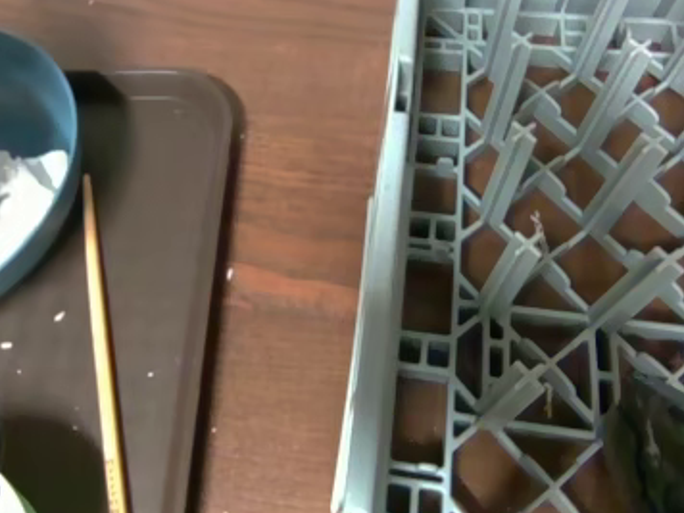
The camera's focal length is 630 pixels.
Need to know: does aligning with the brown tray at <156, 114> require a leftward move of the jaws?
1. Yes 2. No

1

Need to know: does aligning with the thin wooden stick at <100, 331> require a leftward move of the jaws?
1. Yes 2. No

1

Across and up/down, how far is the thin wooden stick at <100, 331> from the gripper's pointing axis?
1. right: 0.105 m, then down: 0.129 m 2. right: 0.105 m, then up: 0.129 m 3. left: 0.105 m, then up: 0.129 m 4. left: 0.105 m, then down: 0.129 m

4

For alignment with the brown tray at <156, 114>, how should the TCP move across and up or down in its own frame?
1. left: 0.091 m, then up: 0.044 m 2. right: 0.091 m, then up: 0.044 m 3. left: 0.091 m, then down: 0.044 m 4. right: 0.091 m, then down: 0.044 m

3

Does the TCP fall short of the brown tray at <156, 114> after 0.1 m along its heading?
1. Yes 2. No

1

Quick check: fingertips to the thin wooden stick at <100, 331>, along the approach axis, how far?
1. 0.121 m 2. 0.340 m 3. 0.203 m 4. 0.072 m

3

